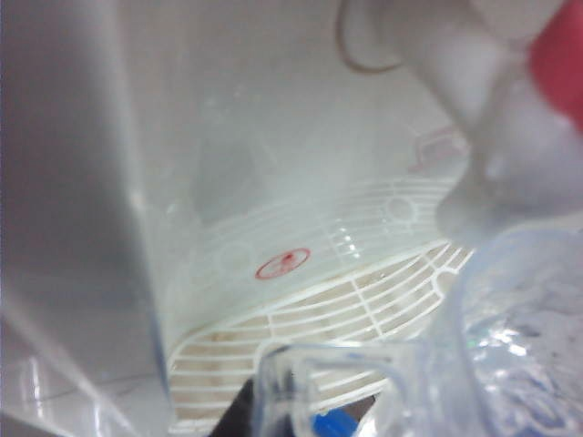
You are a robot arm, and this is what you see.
**is the surface at (251, 344) nearer to camera compared to the surface at (324, 111)
(yes/no)**
No.

**If I'm looking through this camera, how far away is the surface at (295, 92)? In cm, please.**
8.7 cm.

**Guess how far the surface at (249, 297) is from the lens. In cm, please.**
19.9 cm.

**How much distance separates the camera from the surface at (288, 76)? In cm, please.**
8.2 cm.

**camera to the surface at (282, 106) distance pls
In cm, please.**
9.0 cm.

